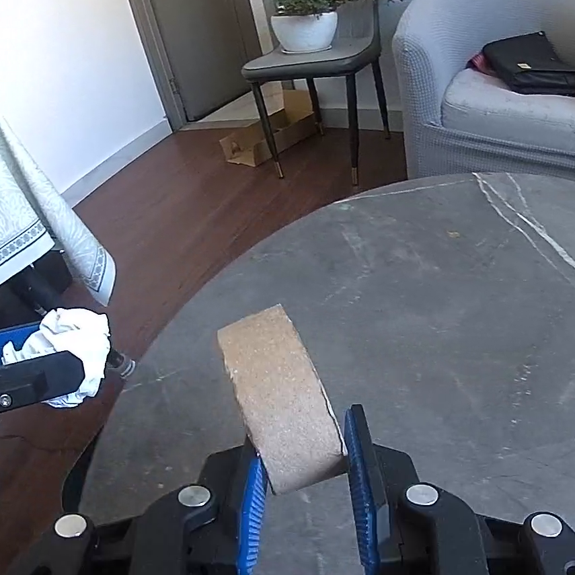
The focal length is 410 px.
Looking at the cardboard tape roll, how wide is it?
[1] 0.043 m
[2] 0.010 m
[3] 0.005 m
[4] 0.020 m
[4] 0.020 m

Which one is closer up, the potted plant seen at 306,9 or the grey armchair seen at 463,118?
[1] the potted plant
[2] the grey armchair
[2] the grey armchair

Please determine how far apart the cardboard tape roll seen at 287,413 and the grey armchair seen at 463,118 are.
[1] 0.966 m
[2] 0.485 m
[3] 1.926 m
[1] 0.966 m

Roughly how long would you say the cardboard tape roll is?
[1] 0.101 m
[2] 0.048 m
[2] 0.048 m

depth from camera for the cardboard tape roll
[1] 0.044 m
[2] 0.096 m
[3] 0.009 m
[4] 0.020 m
[2] 0.096 m

